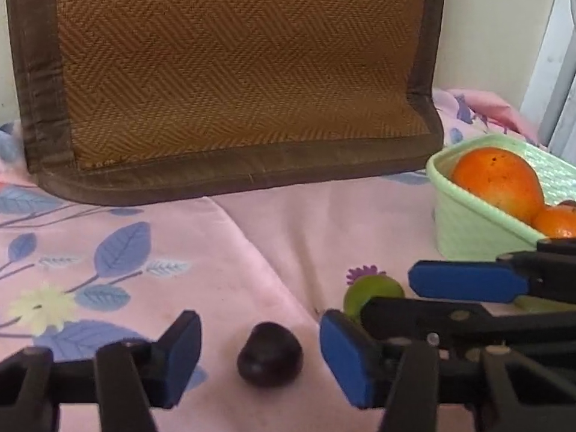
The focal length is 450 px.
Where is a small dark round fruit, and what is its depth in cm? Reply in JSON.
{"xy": [269, 358], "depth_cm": 16.1}
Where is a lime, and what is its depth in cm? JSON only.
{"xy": [370, 287], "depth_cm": 19.8}
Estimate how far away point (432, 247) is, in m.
0.27
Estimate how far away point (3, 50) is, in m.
0.27
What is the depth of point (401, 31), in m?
0.39
